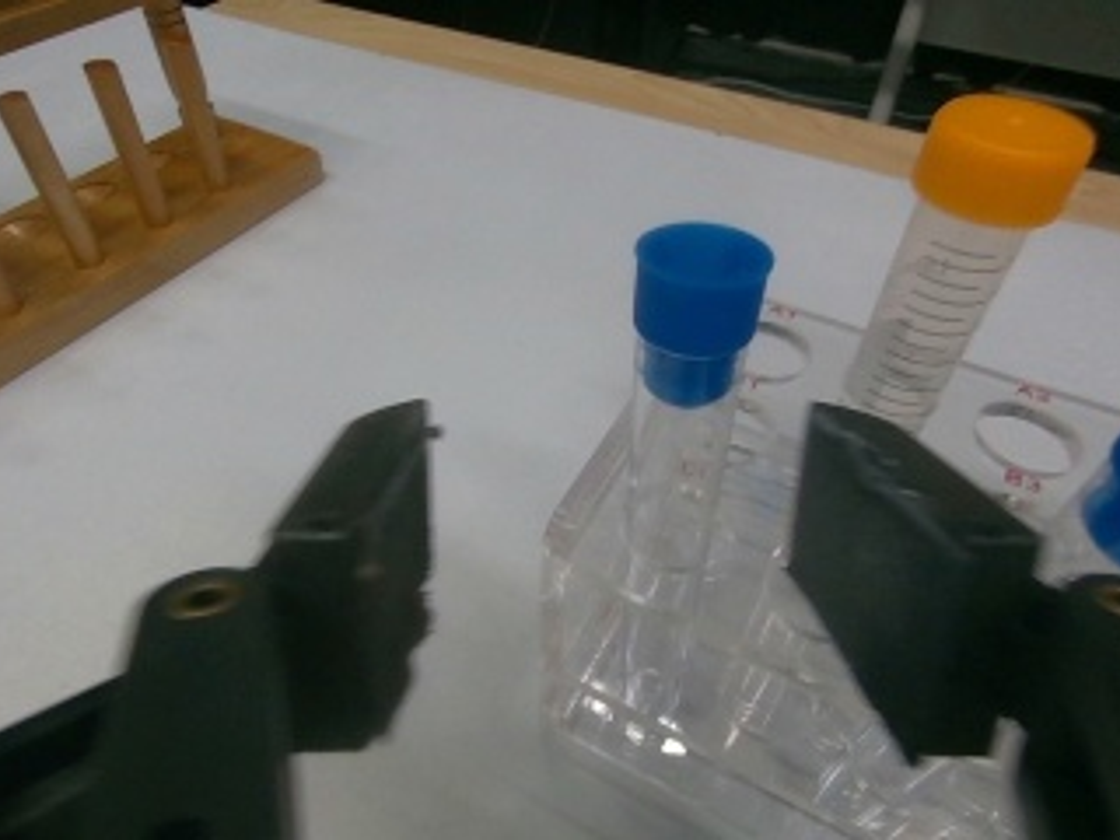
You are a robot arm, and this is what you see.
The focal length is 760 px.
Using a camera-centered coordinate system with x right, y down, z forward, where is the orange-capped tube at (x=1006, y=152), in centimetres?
[6.3, -3.6, 10.2]

